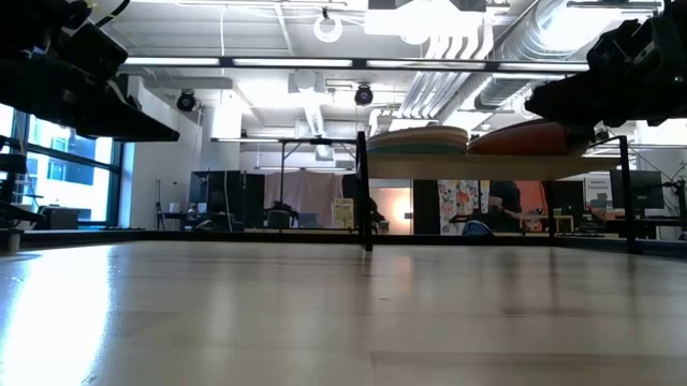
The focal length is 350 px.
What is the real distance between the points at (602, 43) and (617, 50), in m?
0.023
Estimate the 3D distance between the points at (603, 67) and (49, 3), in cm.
60.1
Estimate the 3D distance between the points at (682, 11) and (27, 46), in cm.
72.3
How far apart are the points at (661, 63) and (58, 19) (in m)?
0.618
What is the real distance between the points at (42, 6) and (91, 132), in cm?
14.8
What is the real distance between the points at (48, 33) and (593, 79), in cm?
60.6
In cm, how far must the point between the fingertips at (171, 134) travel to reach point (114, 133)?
5.8
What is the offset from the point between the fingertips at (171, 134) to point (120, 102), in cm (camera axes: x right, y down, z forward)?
-3.4, -2.7, -4.1
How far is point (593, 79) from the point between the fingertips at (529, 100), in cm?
6.4
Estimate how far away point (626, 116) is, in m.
0.394
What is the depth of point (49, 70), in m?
0.306
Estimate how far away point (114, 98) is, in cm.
37.0
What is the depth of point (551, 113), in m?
0.423
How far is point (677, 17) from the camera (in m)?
0.395
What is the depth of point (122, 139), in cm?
42.3
